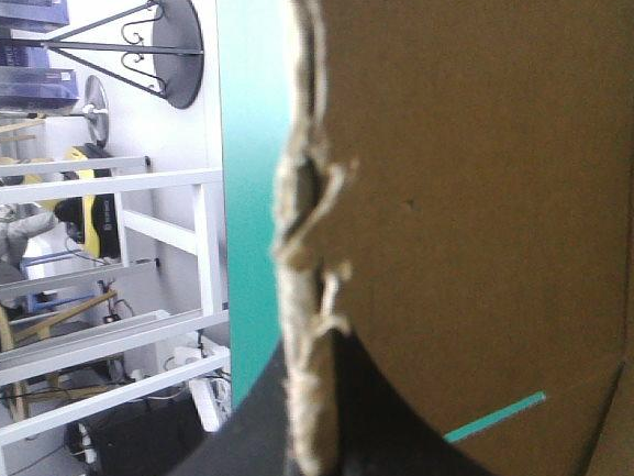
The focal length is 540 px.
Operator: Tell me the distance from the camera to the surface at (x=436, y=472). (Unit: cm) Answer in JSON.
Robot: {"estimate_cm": 7}
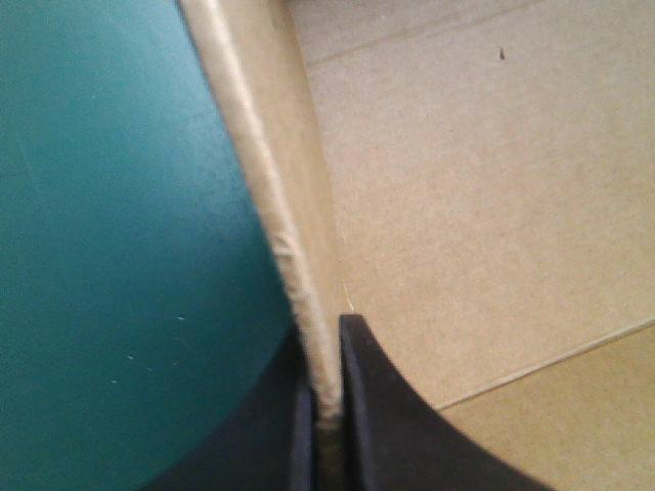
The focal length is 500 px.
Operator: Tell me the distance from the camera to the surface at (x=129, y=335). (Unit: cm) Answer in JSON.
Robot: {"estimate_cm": 25}
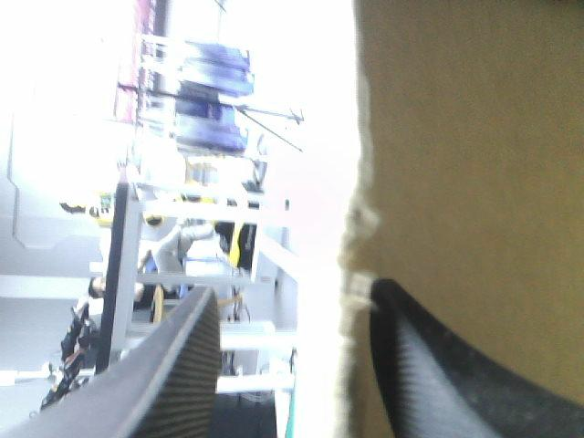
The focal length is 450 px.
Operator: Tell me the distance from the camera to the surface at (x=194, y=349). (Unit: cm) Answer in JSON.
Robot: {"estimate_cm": 9}
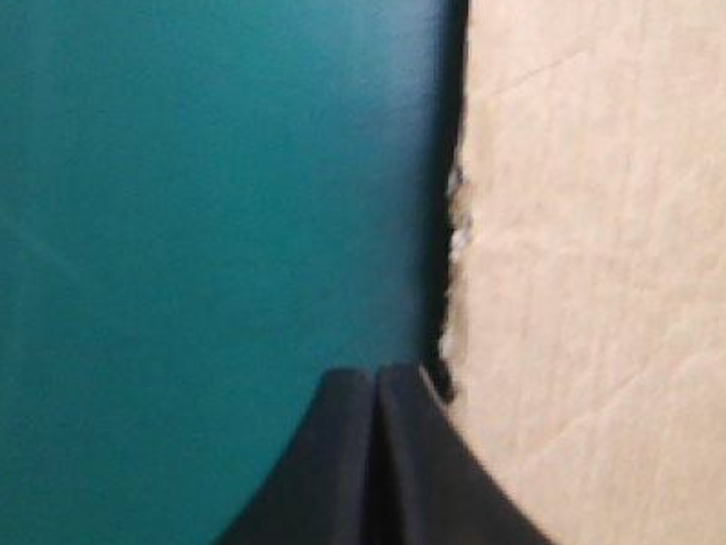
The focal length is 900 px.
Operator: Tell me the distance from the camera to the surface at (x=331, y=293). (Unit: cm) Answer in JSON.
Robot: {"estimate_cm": 23}
